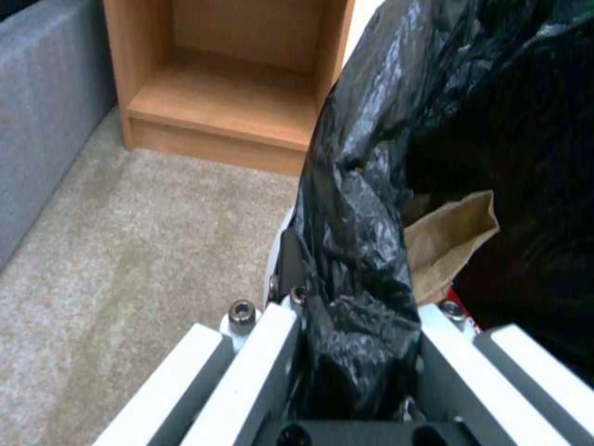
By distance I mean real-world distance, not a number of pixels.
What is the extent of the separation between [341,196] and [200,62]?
2.514 ft

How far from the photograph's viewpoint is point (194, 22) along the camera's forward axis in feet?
2.554

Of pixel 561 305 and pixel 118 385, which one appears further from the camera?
pixel 118 385

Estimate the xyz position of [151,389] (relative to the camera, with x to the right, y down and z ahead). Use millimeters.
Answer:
(-34, 29, 70)

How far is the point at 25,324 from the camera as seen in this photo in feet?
1.205

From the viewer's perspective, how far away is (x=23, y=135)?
0.413 m

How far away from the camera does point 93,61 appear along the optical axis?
0.576 metres

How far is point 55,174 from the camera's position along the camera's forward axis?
495 millimetres

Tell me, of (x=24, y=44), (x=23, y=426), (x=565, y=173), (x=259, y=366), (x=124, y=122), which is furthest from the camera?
(x=124, y=122)

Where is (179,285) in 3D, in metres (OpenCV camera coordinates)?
(-0.173, 0.070, 0.443)

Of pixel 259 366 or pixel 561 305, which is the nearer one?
pixel 259 366

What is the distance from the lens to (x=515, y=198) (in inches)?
7.70

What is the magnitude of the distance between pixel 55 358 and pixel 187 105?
1.325 feet

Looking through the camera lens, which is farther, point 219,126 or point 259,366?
point 219,126

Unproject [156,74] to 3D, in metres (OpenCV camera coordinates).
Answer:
(-0.314, -0.245, 0.670)

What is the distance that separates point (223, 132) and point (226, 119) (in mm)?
29

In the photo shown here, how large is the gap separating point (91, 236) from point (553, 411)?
0.545m

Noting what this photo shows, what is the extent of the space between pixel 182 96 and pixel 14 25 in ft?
0.867

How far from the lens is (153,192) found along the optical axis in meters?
0.546

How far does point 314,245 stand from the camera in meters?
0.102

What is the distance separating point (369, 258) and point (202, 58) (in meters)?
0.802

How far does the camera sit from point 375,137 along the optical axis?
0.320 feet

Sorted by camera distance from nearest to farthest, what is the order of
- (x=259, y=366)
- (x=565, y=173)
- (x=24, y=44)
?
(x=259, y=366) → (x=565, y=173) → (x=24, y=44)
